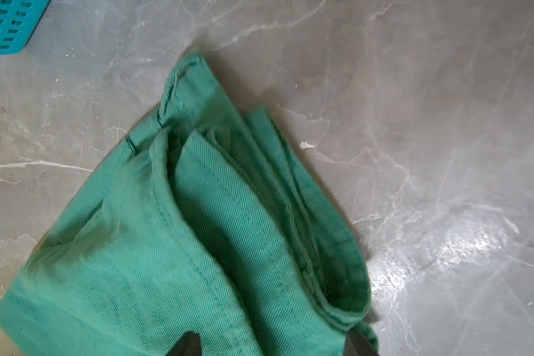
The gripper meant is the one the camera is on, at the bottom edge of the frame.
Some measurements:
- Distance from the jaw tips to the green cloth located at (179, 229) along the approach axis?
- 7 cm
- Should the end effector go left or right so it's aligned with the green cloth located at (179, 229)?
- left
